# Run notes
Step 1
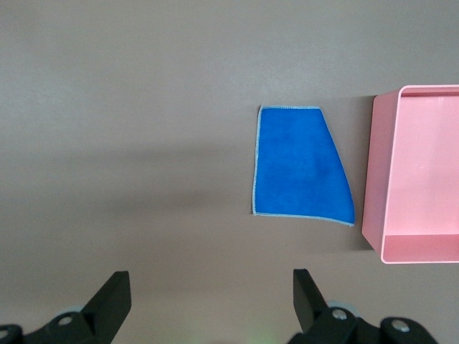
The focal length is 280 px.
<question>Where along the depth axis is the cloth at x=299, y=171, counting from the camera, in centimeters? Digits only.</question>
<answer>58.0</answer>
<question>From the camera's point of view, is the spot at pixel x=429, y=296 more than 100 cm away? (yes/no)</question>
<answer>No</answer>
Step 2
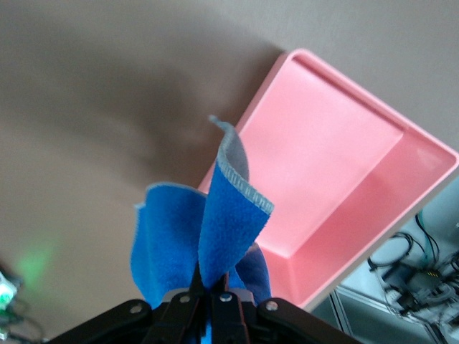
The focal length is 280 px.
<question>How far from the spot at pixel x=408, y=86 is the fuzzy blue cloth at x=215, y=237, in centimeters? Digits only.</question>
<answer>37.6</answer>
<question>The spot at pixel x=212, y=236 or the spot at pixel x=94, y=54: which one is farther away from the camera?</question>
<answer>spot at pixel x=94, y=54</answer>
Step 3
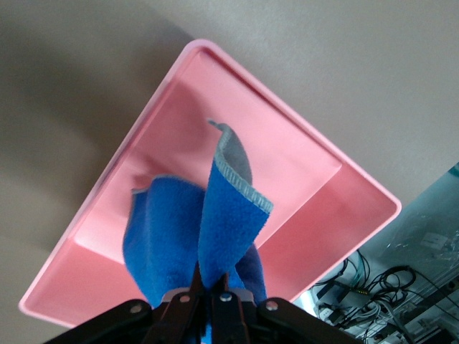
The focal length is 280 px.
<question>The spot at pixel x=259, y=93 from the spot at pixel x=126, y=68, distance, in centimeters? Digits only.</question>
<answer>13.6</answer>
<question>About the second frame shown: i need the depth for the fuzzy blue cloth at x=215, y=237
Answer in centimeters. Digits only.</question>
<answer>14.4</answer>
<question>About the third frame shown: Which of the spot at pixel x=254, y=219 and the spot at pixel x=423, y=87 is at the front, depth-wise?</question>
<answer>spot at pixel x=254, y=219</answer>
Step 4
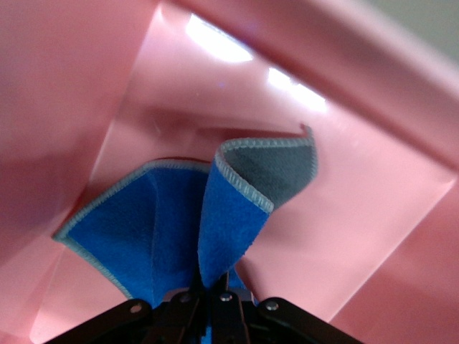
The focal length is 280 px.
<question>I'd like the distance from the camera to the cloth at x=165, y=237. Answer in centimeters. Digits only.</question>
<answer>16.7</answer>
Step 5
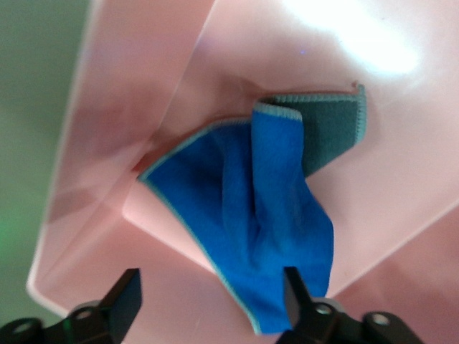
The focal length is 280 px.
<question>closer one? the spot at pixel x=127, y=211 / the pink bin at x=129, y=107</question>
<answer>pink bin at x=129, y=107</answer>
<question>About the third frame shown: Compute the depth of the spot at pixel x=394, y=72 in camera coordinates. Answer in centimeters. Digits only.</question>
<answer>29.9</answer>
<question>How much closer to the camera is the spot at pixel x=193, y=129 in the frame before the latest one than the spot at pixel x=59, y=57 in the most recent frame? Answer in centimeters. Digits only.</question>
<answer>4.7</answer>
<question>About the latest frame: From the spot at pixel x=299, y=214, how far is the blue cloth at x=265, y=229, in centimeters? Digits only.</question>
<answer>2.6</answer>
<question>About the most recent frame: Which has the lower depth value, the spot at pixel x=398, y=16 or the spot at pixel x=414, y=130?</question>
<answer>spot at pixel x=398, y=16</answer>
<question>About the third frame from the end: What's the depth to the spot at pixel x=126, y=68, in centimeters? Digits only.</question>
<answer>27.4</answer>
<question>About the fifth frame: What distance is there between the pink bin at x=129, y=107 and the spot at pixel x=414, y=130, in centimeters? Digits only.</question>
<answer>18.5</answer>
